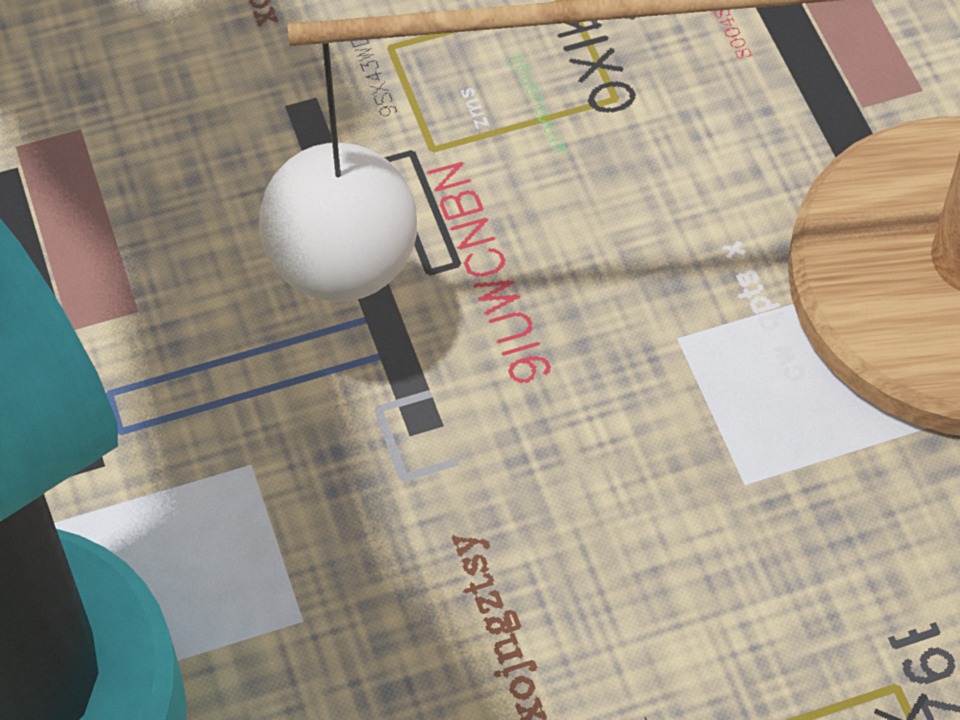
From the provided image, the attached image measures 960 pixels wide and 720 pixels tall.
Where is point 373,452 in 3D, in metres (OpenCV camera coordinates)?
(-0.028, 0.025, 0.595)

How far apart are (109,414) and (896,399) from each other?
250 millimetres

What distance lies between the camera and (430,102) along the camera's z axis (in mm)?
657

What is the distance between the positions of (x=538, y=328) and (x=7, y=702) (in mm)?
194

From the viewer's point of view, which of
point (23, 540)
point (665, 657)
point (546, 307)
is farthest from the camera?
point (546, 307)

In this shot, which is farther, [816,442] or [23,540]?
[816,442]

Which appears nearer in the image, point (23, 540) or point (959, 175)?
point (23, 540)

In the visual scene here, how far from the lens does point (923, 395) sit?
58.8 centimetres

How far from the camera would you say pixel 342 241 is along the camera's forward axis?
54.7cm

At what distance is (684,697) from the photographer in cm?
55.8

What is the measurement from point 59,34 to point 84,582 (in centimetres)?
20.4

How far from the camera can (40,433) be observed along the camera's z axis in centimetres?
40.6

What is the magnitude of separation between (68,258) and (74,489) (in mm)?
74

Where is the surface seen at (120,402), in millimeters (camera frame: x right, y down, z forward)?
(-97, 11, 603)

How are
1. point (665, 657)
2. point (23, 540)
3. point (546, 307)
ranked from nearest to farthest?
1. point (23, 540)
2. point (665, 657)
3. point (546, 307)

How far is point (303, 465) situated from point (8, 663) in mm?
136

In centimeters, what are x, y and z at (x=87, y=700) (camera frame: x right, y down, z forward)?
(-9.1, 7.9, 51.9)

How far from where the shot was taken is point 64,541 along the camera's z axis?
0.542 metres

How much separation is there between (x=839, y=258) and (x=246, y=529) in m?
0.176

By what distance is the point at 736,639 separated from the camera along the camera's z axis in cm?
56.6

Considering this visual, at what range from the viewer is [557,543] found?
58.1 cm

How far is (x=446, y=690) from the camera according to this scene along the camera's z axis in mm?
559
